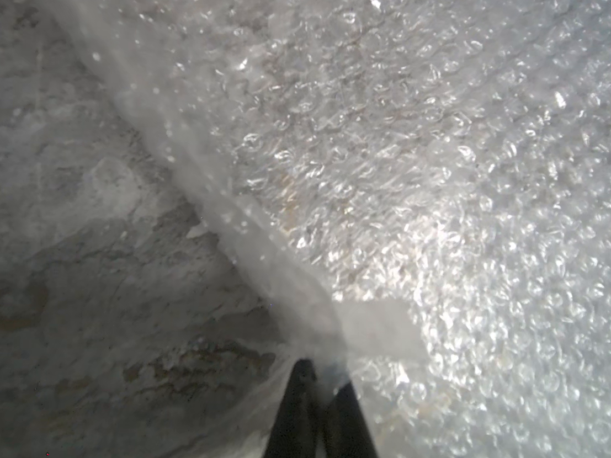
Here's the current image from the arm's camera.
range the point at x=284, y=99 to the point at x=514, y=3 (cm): 9.4
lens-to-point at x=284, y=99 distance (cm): 11.1
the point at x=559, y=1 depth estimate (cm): 12.8
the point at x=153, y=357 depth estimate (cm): 11.3
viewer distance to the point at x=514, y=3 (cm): 12.4
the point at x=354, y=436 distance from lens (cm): 7.4
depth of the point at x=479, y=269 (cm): 12.7
